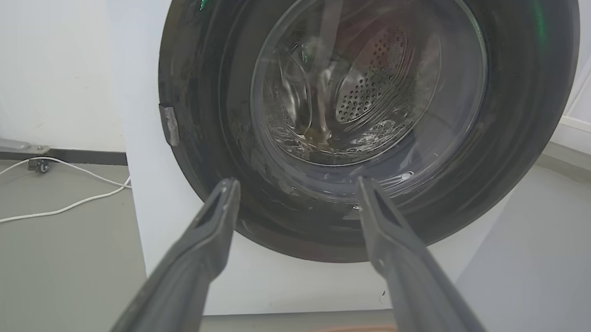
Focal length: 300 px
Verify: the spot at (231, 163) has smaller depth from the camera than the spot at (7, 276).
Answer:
yes
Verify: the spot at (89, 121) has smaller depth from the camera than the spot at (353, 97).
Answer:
no
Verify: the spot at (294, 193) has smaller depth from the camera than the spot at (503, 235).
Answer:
yes
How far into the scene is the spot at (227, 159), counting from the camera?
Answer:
39cm
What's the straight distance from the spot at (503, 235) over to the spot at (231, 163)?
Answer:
101cm
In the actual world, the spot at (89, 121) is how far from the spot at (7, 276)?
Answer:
52cm
